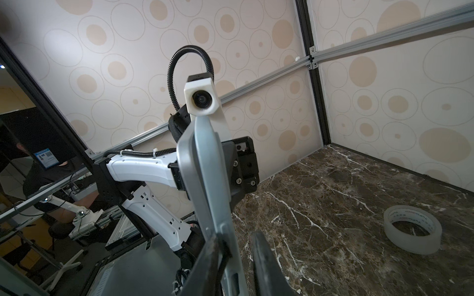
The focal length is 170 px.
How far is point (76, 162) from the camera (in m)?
0.732
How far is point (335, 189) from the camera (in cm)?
62.2
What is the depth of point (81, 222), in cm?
107.6
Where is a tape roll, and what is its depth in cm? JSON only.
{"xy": [425, 245], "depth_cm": 36.8}
